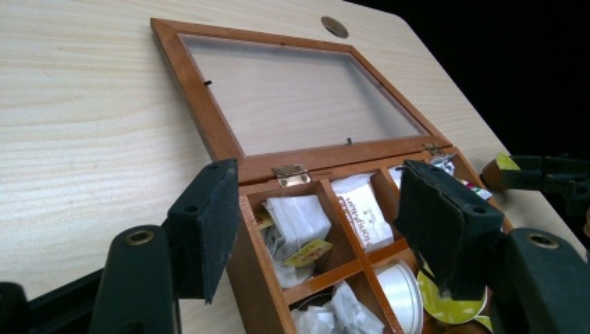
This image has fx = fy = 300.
The estimated depth of the surface at column 409, row 59 from the camera is 530 mm.
In camera coordinates, the surface at column 338, row 213 has a depth of 198 mm.
The z-distance from the camera to the surface at column 362, row 237 is 219 mm.
The camera is separated from the surface at column 441, row 54 by 768 mm.
The surface at column 149, row 109 is at a depth of 234 mm.
The depth at the surface at column 152, row 14 is 291 mm.
From where the picture was taken, the surface at column 142, row 180 is about 202 mm away.
Between the surface at column 152, row 14 and the surface at column 338, row 213, the distance is 261 mm.
